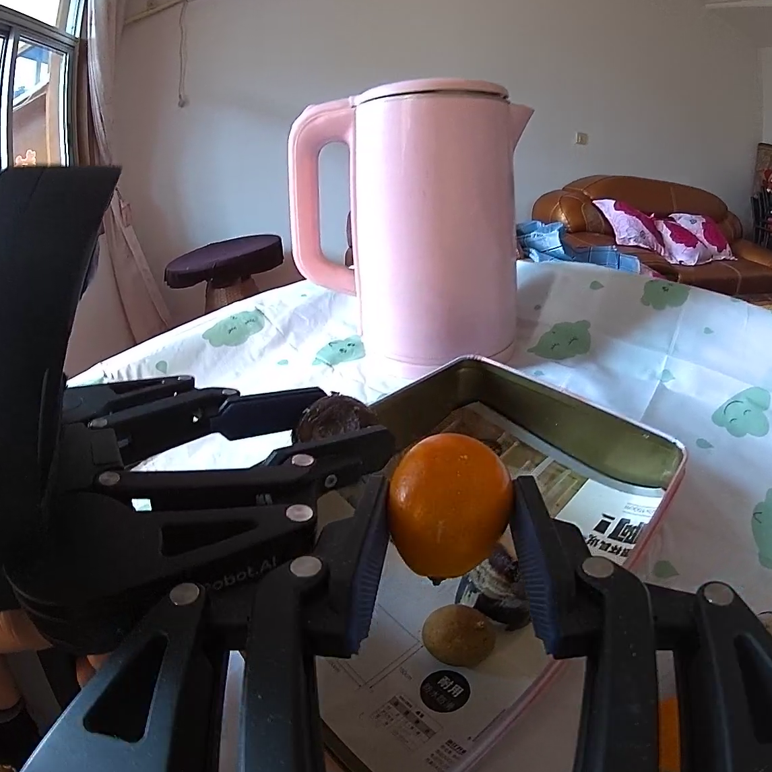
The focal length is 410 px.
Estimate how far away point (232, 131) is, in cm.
172.3
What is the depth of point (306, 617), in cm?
6.5
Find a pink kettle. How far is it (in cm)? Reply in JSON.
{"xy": [433, 274], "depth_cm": 29.4}
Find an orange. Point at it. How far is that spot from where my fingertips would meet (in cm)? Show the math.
Where the fingertips would meet: at (451, 495), depth ≈ 12.9 cm
Orange: at (451, 490), depth ≈ 10.3 cm
Ahead = object depth − fingertip depth = 10.3 − 12.9 = -2.6 cm
Right of the fingertips ≈ 0.0 cm
Down from the fingertips ≈ -0.9 cm
Distance = √(ahead² + right² + down²) = √((-2.6)² + 0.0² + (-0.9)²) = 2.8 cm
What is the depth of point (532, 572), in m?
0.09
